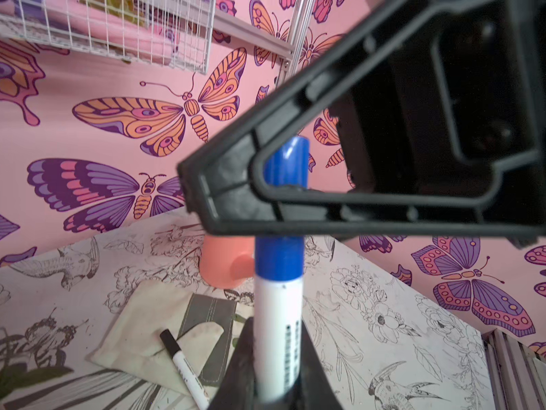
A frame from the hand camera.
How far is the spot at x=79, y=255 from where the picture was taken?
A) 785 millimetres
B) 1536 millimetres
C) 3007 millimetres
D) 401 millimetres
D)
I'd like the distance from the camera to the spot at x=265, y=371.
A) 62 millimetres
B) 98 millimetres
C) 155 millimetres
A)
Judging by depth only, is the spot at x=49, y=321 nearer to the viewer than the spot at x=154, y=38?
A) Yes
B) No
B)
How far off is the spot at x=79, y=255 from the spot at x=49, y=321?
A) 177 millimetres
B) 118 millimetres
B)
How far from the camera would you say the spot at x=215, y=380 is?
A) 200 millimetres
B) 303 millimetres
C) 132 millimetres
B)
